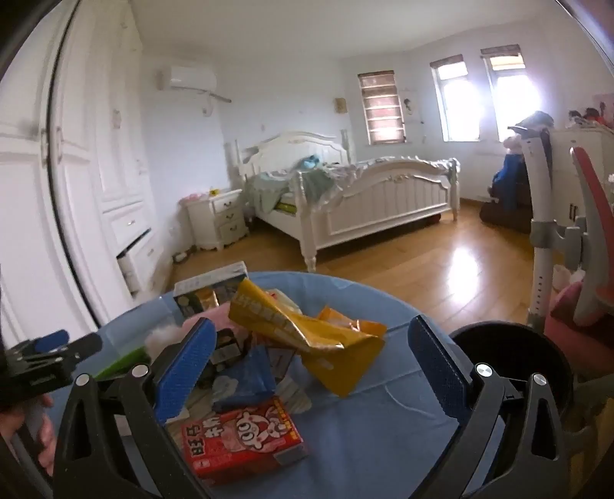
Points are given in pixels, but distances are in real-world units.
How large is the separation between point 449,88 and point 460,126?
652mm

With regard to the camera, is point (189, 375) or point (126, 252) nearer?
point (189, 375)

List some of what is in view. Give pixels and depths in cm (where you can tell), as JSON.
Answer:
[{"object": "black bin", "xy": [510, 357]}, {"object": "blue wrapper", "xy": [250, 380]}, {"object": "chair", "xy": [587, 238]}, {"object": "red carton", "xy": [242, 434]}, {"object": "yellow wrapper", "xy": [315, 330]}, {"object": "blue cloth", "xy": [384, 434], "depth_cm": 13.7}]

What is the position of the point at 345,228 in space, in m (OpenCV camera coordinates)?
(0.269, -0.213, 1.743)

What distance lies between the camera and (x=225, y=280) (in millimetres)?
321

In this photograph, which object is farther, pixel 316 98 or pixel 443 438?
pixel 316 98

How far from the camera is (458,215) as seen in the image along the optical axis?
8.104 feet

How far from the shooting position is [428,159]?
3317 millimetres

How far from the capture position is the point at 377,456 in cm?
12.0

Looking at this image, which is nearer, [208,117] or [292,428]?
[292,428]

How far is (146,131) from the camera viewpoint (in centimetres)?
187.9

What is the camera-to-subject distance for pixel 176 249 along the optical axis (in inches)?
96.09

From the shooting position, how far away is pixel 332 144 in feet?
11.811

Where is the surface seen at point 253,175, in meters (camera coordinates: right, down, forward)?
(-0.807, -1.176, 3.235)

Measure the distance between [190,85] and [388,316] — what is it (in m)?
3.315

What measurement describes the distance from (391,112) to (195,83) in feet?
10.317

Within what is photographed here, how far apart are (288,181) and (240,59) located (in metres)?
2.624

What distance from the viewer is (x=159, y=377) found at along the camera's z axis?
63 millimetres
